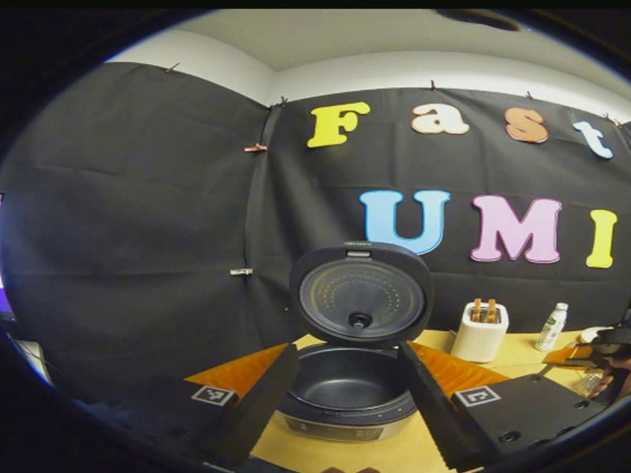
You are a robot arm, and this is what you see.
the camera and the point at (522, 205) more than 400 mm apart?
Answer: Yes.
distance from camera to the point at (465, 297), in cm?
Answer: About 74.1 cm.
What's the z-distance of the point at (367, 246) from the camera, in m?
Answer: About 0.344 m.
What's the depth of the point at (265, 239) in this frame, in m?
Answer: About 1.076 m.
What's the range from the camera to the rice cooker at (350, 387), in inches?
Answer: About 15.2 in.
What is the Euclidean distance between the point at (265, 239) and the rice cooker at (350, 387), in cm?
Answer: About 80.9 cm.
